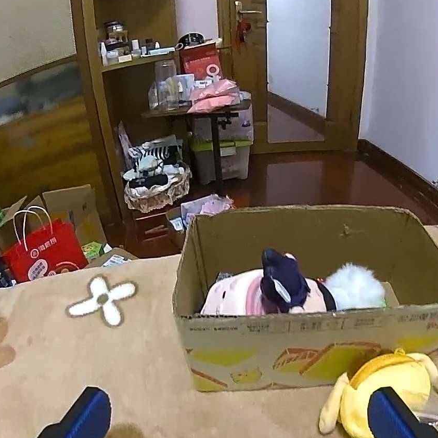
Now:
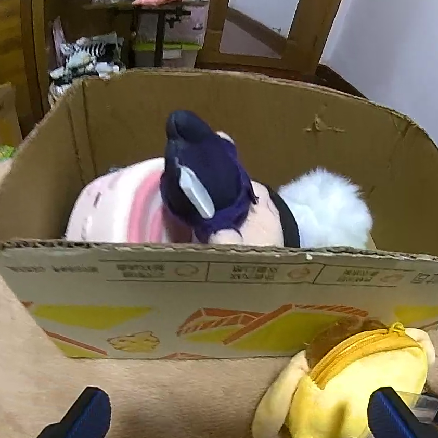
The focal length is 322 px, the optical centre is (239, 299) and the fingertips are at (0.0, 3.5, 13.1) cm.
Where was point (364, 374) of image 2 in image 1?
[380, 380]
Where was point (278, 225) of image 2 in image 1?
[322, 302]
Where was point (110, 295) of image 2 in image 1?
[241, 343]
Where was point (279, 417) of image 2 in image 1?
[334, 414]
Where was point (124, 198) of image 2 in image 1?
[241, 293]
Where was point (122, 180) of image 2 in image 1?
[238, 283]
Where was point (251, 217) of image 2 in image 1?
[308, 299]
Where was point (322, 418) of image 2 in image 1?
[359, 411]
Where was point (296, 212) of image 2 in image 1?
[334, 293]
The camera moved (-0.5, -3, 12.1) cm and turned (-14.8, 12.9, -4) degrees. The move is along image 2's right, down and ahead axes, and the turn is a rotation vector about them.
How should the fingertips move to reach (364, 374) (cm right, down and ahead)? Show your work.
In image 1: (380, 380)
Lens distortion: too large to triangulate
Depth ≈ 14.1 cm
Right of the camera ≈ 5.9 cm
Down from the camera ≈ 3.5 cm
From the fingertips = (right, down, depth) − fingertips = (5.9, 3.5, 14.1) − (0.0, 3.5, 13.1) = (5.9, 0.0, 1.0) cm
Would the fingertips close on that exact spot? no
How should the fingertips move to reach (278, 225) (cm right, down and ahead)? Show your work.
In image 1: (322, 302)
Lens distortion: too large to triangulate
Depth ≈ 13.3 cm
Right of the camera = (x − centre x) × depth ÷ focal length = (278 − 239) × 13.3 ÷ 322 = 1.6 cm
Down from the camera = (y − centre y) × depth ÷ focal length = (225 − 299) × 13.3 ÷ 322 = -3.1 cm
From the fingertips = (right, down, depth) − fingertips = (1.6, -3.1, 13.3) − (0.0, 3.5, 13.1) = (1.6, -6.6, 0.2) cm
Would the fingertips close on that exact spot? no
